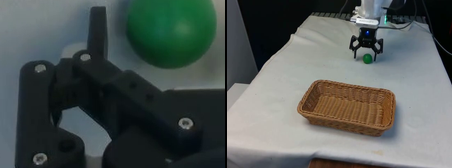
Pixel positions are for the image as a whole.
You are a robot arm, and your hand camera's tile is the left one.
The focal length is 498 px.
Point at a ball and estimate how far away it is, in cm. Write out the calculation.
Position in the image: (172, 21)
Edge pixels: (126, 21), (216, 21)
Apparent size = 216 - 126 = 90 px
Actual size ≈ 4.1 cm
Distance from the camera = focal length * actual size / apparent size = 498 * 4.1 / 90 = 22.7 cm
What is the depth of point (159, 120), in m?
0.138
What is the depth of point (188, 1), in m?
0.220
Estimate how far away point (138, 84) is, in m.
0.154
